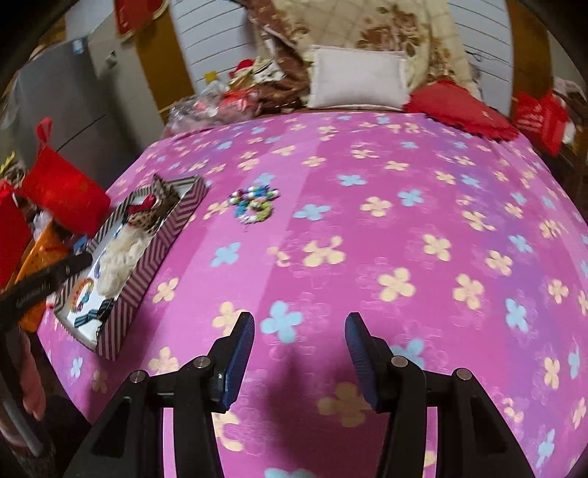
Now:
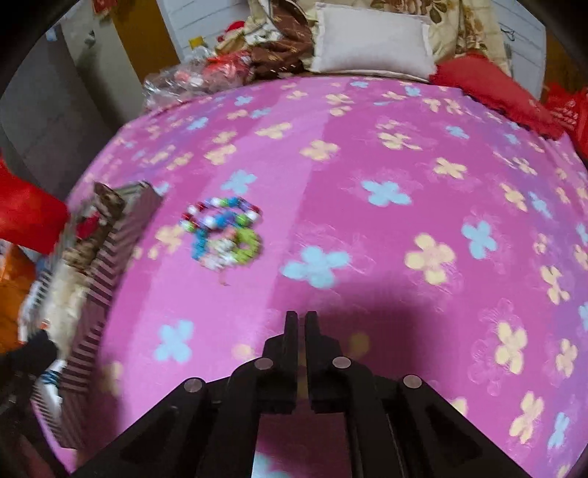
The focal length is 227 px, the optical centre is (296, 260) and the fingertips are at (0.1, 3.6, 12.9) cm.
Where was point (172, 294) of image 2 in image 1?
[224, 233]
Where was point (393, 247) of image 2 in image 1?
[354, 202]
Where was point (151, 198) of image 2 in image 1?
[203, 187]
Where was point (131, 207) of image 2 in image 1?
[192, 189]
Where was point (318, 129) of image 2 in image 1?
[313, 149]
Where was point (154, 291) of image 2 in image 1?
[209, 233]
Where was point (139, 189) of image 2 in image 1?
[194, 180]
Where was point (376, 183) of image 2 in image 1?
[347, 176]
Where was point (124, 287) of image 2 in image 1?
[182, 236]
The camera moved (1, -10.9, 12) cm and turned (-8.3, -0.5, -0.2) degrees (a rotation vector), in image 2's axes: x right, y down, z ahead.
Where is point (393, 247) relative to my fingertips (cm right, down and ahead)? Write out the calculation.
In image 1: (354, 202)
Lens distortion: small
With the camera's turn undone = (354, 202) rotated by (8.3, 0.5, 0.2) degrees = (359, 165)
Disparity in y = 165 - 247 = -82 px
Pixels from centre = 165 - 260 = -95 px
Depth = (focal length × move down - pixels from centre × move ahead) / disparity = (227 × (-10.9) - (-95) × 12) / (-82) = (-2474.3 - (-1140)) / (-82) = -1334.3 / (-82) = 16.3 cm
Right of the camera ≈ 7.5 cm
Down from the camera ≈ -1.0 cm
Offset = (right, down, depth) - fingertips = (7.5, -1.0, 16.3) - (0.1, 3.6, 12.9) = (7.4, -4.6, 3.4) cm
Between the fingers? no
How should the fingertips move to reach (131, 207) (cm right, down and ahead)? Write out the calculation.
In image 1: (192, 189)
Lens distortion: too large to triangulate
Depth by eye ≈ 19.5 cm
Right of the camera ≈ -18.0 cm
Down from the camera ≈ -5.9 cm
Offset = (right, down, depth) - fingertips = (-18.0, -5.9, 19.5) - (0.1, 3.6, 12.9) = (-18.1, -9.5, 6.6) cm
Between the fingers? no
